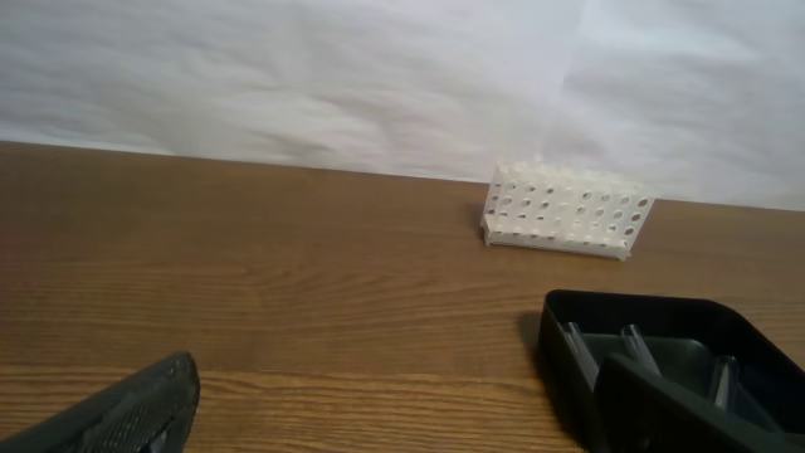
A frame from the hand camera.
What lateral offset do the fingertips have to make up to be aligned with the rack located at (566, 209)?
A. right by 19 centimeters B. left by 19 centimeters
A
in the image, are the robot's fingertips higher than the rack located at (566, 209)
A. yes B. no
B
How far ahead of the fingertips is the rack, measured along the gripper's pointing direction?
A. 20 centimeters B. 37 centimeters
B
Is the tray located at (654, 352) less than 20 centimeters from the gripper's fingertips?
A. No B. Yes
A
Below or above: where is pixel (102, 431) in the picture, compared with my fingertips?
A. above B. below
B
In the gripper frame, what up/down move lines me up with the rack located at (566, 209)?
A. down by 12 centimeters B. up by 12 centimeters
A
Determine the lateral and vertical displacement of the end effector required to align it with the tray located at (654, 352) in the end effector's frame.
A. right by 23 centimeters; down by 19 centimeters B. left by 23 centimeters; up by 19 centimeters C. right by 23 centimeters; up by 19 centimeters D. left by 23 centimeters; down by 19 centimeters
A
